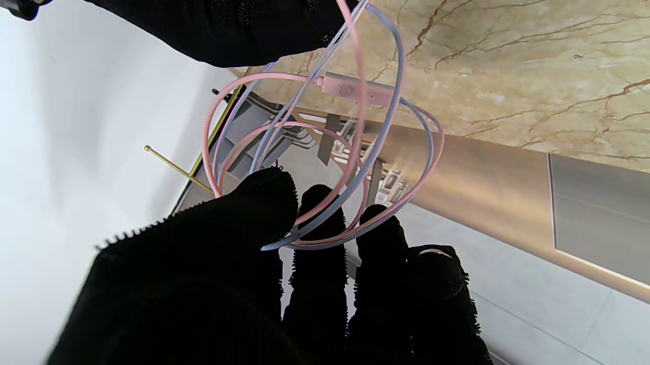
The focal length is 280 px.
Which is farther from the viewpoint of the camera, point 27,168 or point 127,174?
point 127,174

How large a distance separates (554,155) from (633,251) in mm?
144

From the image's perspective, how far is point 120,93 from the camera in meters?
1.272

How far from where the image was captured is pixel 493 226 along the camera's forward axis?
42.1 cm

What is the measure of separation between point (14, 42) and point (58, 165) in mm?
492

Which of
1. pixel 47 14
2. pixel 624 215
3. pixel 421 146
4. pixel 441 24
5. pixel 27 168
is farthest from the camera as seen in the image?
pixel 27 168

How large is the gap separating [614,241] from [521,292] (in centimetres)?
12.4

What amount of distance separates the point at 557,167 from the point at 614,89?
18.7 centimetres

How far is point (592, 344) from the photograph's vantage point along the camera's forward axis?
0.323m

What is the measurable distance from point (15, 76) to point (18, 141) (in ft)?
0.837

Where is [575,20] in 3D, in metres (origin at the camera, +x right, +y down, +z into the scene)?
(0.189, -0.126, 0.199)

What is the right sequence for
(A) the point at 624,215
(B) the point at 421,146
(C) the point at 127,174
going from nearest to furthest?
1. (A) the point at 624,215
2. (B) the point at 421,146
3. (C) the point at 127,174

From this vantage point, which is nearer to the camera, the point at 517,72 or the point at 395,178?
the point at 517,72

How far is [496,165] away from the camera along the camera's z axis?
440 mm

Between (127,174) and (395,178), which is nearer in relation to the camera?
(395,178)

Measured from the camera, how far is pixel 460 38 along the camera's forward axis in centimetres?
27.0

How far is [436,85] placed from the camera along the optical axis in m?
0.361

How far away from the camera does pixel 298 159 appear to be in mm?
785

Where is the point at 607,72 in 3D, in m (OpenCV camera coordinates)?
(0.239, -0.098, 0.223)

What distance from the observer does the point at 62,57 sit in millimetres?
1117

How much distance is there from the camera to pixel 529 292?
373 mm

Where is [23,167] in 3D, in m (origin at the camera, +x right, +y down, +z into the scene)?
(-1.242, -0.104, 1.150)

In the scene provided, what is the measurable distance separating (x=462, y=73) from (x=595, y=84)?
0.117m
